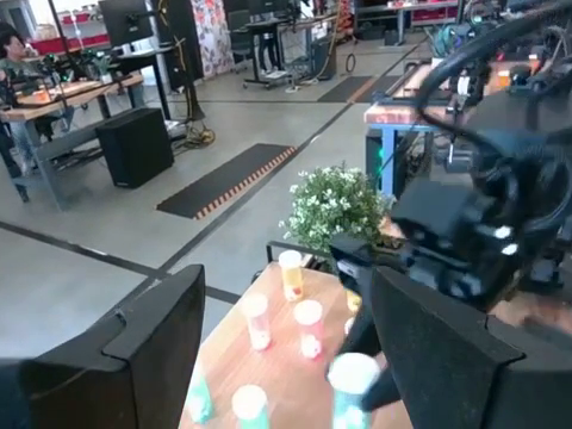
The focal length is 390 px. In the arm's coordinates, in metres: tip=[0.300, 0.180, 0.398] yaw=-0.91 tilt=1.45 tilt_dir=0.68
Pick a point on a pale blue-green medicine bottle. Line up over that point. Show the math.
Pale blue-green medicine bottle: at (198, 397)
Where the gripper would land: below the picture
Gap right in the picture ≈ -0.102 m
Gap up in the picture ≈ 0.152 m
Picture right, in the arm's axes = (cos(yaw), sin(yaw)) = (cos(-0.91), sin(-0.91)) = (0.614, -0.790)
Picture up, in the arm's axes = (-sin(yaw), cos(yaw)) = (0.790, 0.614)
Move = gap right × picture right + gap up × picture up = -0.102 × (0.614, -0.790) + 0.152 × (0.790, 0.614) = (0.057, 0.174) m
Goal = tip + move = (0.300, 0.180) + (0.057, 0.174) = (0.357, 0.354) m
Length of the move = √(0.057² + 0.174²) = 0.183 m
Lined up already (within 0.02 m)? 0.183 ≥ 0.02, so no
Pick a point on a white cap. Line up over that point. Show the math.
White cap: at (248, 399)
Where the gripper would land: below the picture
Gap right in the picture ≈ -0.049 m
Gap up in the picture ≈ 0.122 m
Picture right, in the arm's axes = (cos(yaw), sin(yaw)) = (cos(-0.91), sin(-0.91)) = (0.614, -0.790)
Picture up, in the arm's axes = (-sin(yaw), cos(yaw)) = (0.790, 0.614)
Move = gap right × picture right + gap up × picture up = -0.049 × (0.614, -0.790) + 0.122 × (0.790, 0.614) = (0.066, 0.114) m
Goal = tip + move = (0.300, 0.180) + (0.066, 0.114) = (0.366, 0.294) m
Length of the move = √(0.066² + 0.114²) = 0.132 m
Lined up already (within 0.02 m)? 0.132 ≥ 0.02, so no
